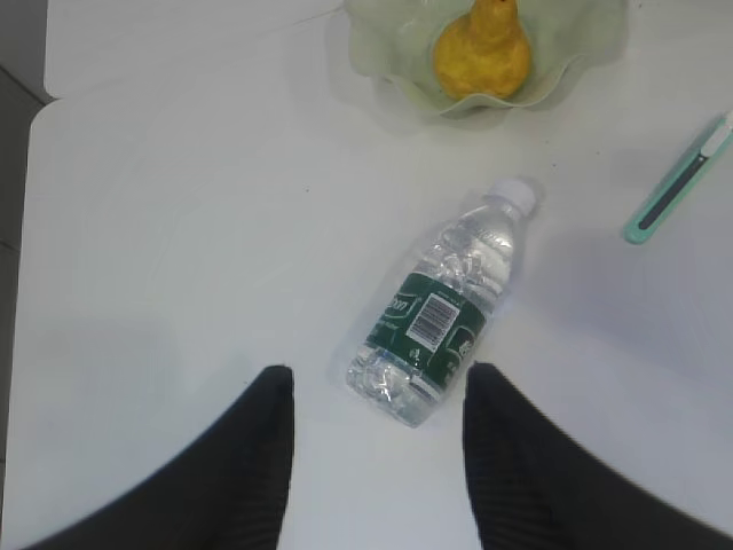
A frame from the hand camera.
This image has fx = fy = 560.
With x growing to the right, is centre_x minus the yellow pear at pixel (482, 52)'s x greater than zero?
no
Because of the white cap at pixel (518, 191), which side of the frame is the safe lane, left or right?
left
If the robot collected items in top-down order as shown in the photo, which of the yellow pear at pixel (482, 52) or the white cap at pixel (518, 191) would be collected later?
the white cap
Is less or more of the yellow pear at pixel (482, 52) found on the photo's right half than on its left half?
more
